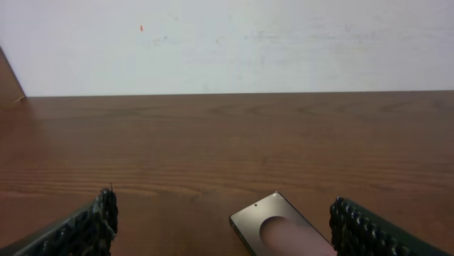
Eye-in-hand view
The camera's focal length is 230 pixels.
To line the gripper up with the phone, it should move 5 cm right and 15 cm down.
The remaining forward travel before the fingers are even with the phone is 11 cm.
